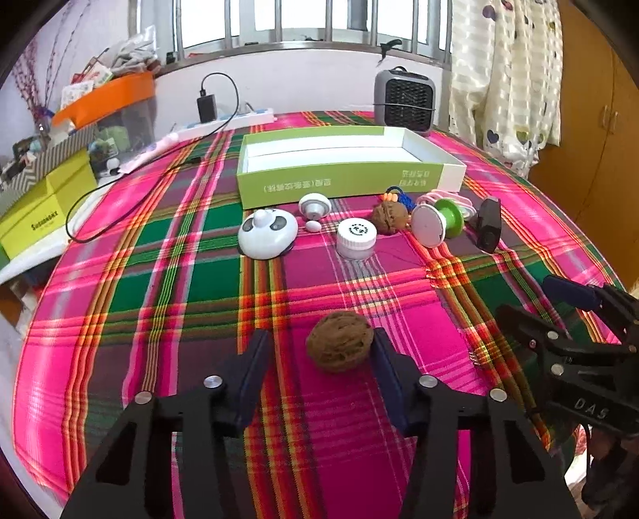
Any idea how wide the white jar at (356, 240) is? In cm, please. about 3 cm
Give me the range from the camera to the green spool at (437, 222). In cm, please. about 16 cm
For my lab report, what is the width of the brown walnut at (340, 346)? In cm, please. about 3 cm
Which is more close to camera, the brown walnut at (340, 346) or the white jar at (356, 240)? the brown walnut
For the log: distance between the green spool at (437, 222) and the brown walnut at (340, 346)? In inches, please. about 5 in
